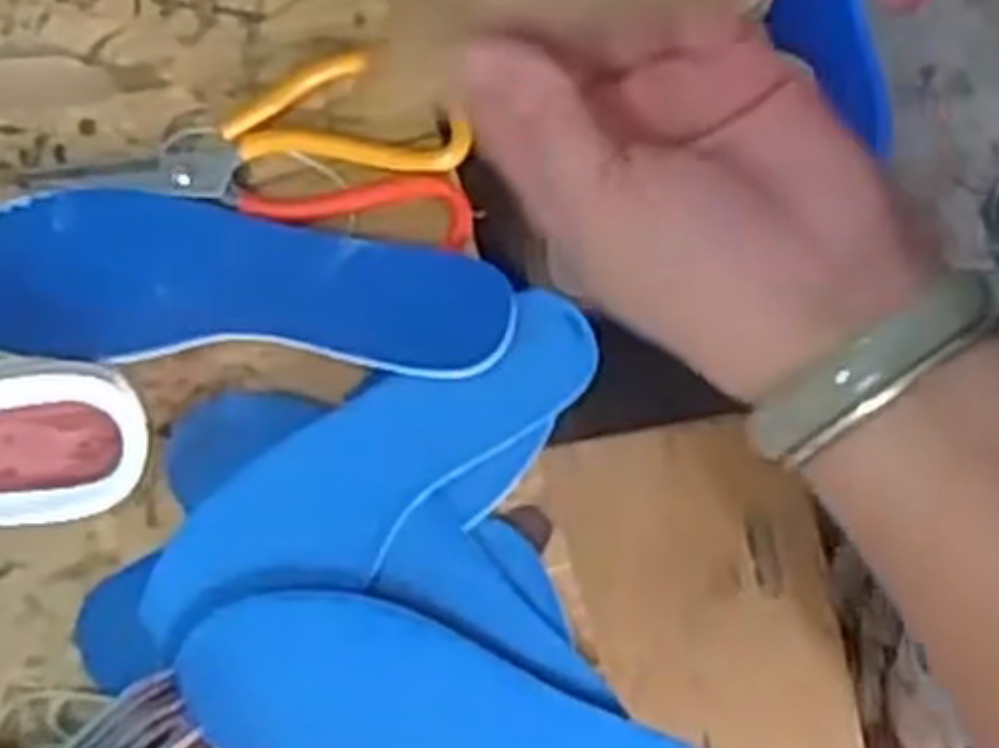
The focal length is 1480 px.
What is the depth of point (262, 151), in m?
0.634
